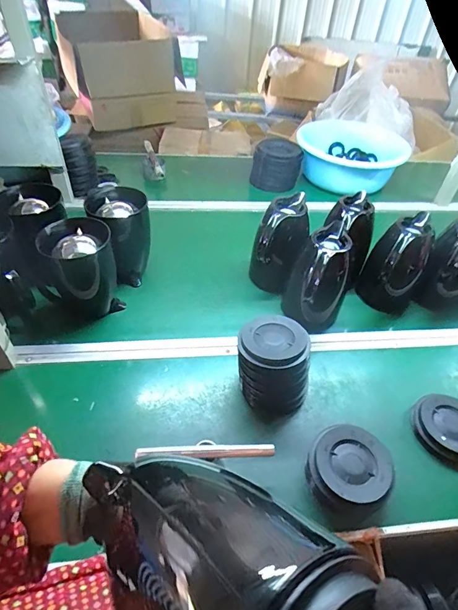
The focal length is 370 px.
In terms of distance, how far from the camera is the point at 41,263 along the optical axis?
712mm

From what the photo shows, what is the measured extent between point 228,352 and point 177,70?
1778 millimetres

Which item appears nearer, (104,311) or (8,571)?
(8,571)

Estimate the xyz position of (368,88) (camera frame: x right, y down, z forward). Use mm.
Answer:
(677, -1052, 1788)

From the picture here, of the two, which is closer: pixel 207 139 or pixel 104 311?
pixel 104 311

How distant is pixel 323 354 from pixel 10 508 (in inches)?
23.45

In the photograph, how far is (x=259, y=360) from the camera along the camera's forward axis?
0.593 m

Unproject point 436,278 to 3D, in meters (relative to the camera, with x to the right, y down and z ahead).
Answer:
(0.464, -0.060, 0.826)

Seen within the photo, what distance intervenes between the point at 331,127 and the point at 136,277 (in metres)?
0.979

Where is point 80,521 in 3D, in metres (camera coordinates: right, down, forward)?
(-0.124, 0.182, 0.309)

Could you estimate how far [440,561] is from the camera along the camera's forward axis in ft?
2.157

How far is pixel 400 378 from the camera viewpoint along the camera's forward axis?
28.97 inches

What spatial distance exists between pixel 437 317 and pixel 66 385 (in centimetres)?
83.0

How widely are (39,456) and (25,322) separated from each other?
52.6 centimetres

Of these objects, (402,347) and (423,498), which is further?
(402,347)

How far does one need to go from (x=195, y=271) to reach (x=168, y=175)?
0.476 m

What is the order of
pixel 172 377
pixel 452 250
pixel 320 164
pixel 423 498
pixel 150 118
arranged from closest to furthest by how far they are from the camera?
1. pixel 423 498
2. pixel 172 377
3. pixel 452 250
4. pixel 320 164
5. pixel 150 118

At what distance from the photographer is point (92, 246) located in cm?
70.8

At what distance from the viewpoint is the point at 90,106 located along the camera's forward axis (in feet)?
5.622

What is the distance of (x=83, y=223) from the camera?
709mm

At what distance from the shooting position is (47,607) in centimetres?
39.5

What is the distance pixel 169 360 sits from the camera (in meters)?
0.725

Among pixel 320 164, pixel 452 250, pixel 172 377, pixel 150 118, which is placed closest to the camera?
pixel 172 377
